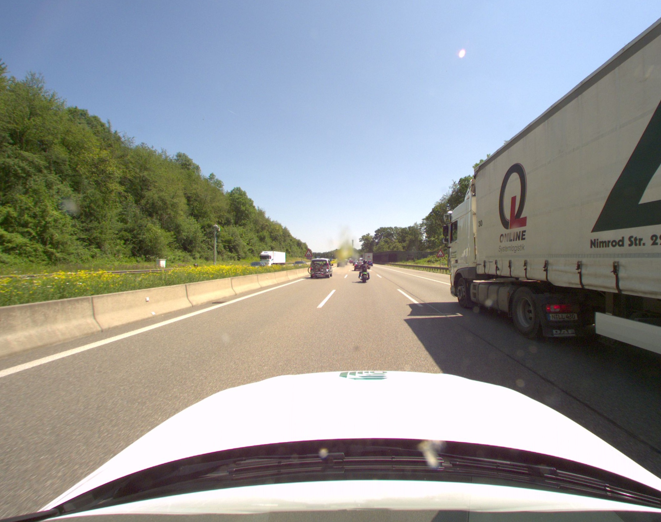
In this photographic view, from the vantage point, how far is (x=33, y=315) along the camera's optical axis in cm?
595

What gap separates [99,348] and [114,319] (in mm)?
1901

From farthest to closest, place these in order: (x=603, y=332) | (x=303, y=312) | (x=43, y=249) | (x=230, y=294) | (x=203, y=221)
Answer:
(x=203, y=221)
(x=43, y=249)
(x=230, y=294)
(x=303, y=312)
(x=603, y=332)

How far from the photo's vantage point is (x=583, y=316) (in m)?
4.23

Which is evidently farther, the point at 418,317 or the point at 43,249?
the point at 43,249

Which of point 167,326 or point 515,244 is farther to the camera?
point 167,326

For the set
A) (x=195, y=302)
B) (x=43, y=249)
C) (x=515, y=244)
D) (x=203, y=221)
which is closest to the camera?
(x=515, y=244)

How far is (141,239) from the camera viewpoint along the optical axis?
47.4 m

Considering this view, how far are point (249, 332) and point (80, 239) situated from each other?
45570 millimetres

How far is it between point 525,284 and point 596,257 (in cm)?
270

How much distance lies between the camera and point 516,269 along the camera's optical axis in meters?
5.63

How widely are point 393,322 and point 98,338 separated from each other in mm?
6405

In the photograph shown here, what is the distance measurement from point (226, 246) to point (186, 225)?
1598 cm

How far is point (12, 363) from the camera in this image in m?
5.11

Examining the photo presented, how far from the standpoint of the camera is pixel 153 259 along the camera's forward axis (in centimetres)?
4856

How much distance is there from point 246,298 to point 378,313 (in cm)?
663

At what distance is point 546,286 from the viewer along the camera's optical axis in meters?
5.85

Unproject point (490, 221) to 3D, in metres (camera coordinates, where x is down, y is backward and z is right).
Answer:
(-0.95, -6.81, 3.93)

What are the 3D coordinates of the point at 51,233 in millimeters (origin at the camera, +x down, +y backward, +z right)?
(-2737, -33321, -28334)

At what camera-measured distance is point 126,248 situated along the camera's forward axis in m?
45.9

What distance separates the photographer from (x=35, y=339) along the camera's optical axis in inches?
230

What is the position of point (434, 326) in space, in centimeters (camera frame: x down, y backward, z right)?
(150, -657, 242)

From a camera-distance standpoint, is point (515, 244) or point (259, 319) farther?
point (259, 319)
